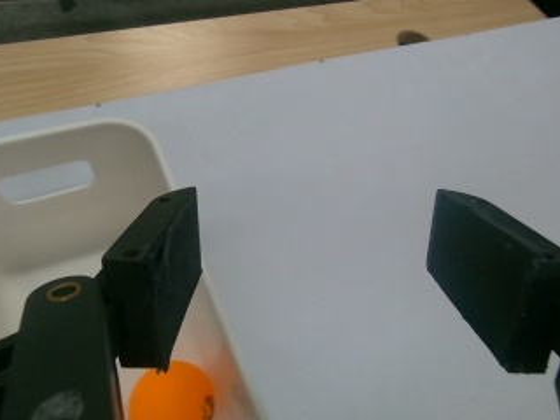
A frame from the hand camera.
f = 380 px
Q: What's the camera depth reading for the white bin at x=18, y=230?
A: roughly 191 mm
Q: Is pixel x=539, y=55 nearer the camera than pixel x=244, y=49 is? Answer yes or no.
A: no
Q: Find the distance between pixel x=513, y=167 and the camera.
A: roughly 348 mm
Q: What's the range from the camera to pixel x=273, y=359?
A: roughly 228 mm
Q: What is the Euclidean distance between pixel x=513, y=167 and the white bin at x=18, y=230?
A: roughly 385 mm
